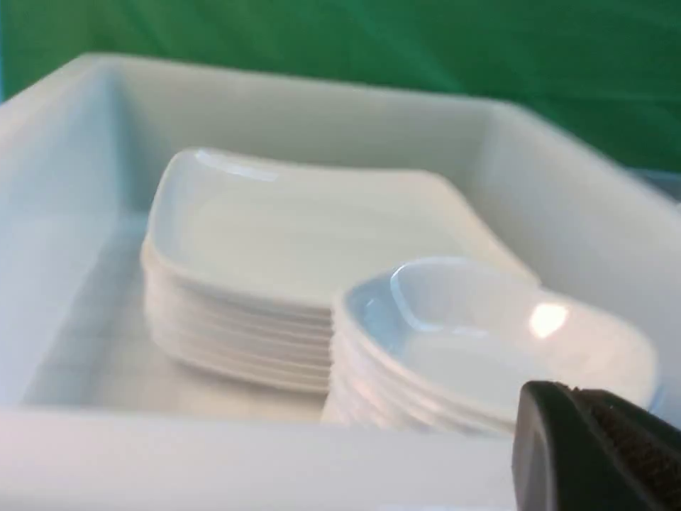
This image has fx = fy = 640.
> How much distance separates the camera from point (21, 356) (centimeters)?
36.2 centimeters
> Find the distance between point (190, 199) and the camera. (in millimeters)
466 millimeters
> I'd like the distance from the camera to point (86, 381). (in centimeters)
37.7 centimeters
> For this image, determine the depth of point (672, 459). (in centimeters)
8.4 centimeters
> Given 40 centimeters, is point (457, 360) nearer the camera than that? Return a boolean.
true
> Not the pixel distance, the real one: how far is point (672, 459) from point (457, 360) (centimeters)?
20.5 centimeters
